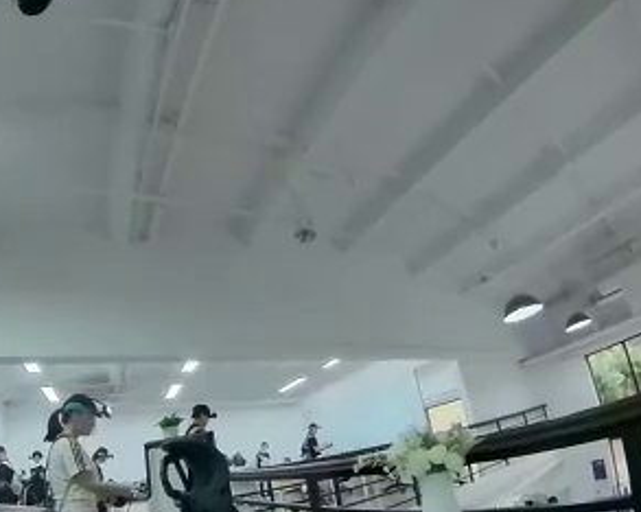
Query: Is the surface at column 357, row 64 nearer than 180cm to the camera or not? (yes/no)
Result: no
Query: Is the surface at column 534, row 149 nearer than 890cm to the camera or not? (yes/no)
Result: yes
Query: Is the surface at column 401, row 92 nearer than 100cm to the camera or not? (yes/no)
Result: no
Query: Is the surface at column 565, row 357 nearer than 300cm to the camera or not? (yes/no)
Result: no
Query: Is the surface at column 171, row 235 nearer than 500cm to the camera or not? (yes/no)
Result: yes
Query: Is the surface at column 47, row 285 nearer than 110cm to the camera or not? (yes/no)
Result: no
